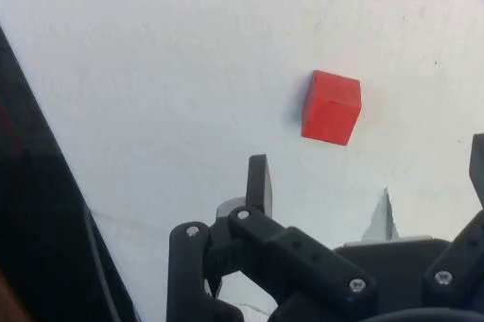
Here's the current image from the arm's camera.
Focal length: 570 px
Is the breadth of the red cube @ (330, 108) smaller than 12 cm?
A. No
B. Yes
B
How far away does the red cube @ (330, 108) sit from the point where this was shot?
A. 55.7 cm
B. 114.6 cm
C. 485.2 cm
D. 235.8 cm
A
